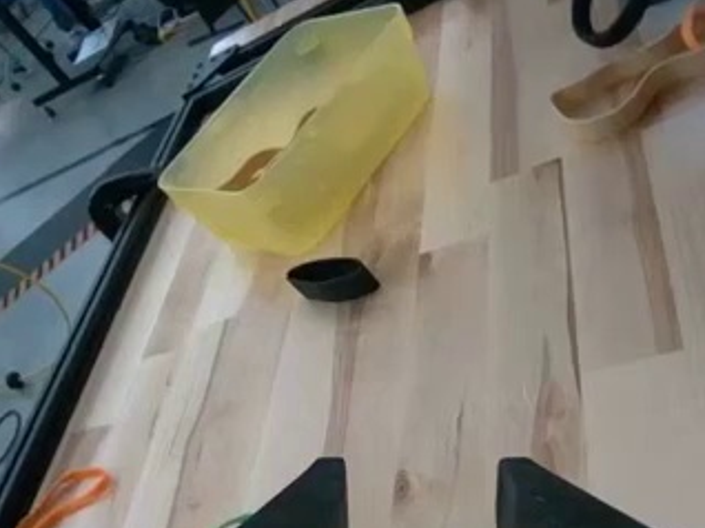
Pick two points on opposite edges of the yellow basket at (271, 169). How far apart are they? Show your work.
Actual size ≈ 19.7 cm
Edge pixels: (218, 236), (404, 16)
Apparent size = √((404 − 218)² + (236 − 16)²) = 288 px
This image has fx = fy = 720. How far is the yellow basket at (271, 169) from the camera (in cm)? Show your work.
Distance = focal length × actual size / apparent size = 720 × 19.7 / 288 = 49.2 cm
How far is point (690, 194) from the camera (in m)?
0.345
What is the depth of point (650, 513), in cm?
26.2
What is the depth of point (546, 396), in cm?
31.7
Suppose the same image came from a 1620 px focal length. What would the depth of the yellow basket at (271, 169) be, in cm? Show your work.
Distance = focal length × actual size / apparent size = 1620 × 19.7 / 288 = 110.8 cm
